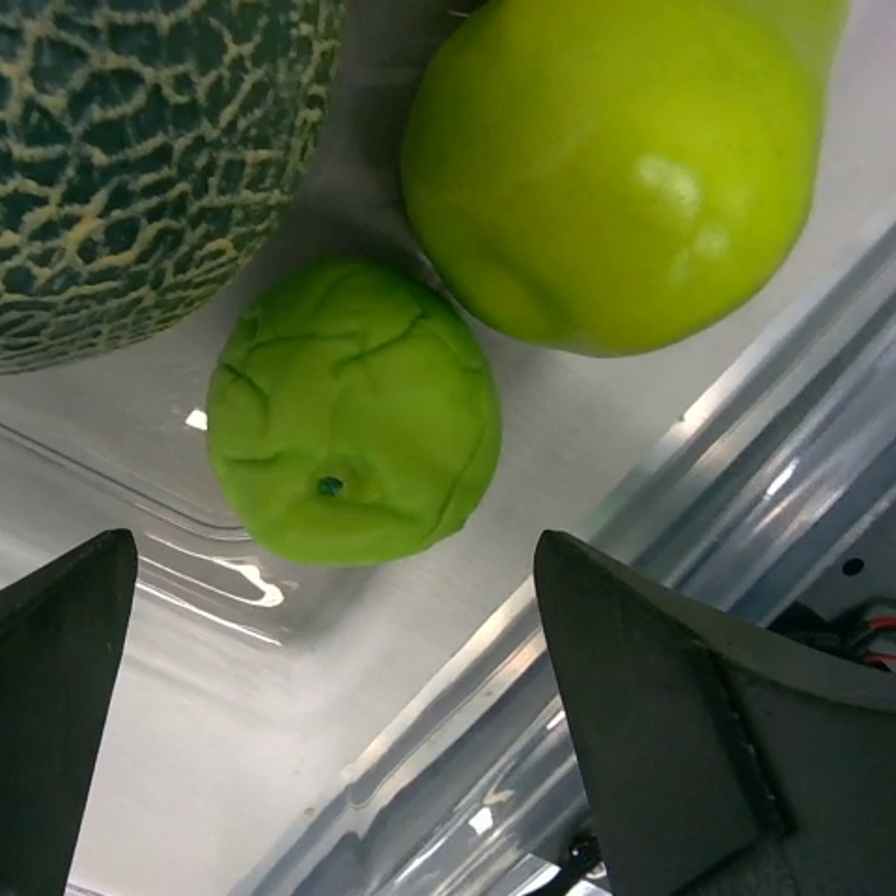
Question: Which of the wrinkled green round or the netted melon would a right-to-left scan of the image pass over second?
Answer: The netted melon

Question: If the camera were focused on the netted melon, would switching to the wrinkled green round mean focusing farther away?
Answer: Yes

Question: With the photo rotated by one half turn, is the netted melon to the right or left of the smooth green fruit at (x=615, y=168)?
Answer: Right

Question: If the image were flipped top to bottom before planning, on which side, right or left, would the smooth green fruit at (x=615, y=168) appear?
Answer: Right

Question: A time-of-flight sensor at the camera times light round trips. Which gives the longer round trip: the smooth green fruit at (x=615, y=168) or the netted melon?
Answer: The smooth green fruit

